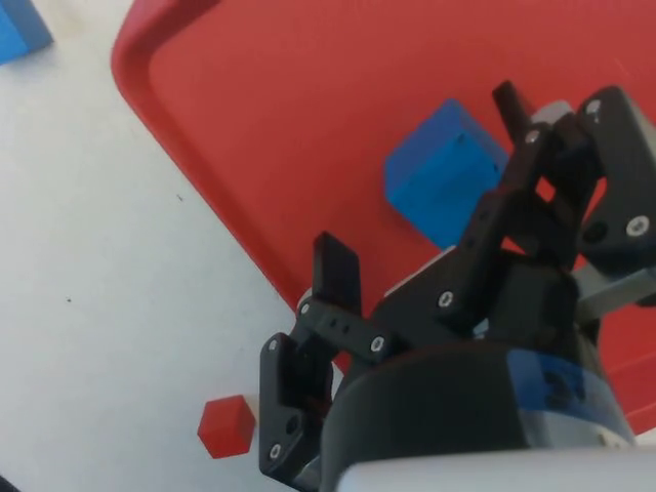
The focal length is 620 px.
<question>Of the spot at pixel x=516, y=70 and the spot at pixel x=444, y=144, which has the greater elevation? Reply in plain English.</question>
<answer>Of the spot at pixel x=516, y=70 and the spot at pixel x=444, y=144, the spot at pixel x=444, y=144 is higher.</answer>
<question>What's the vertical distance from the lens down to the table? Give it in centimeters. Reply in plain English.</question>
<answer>The camera is 32.6 cm above the table.</answer>
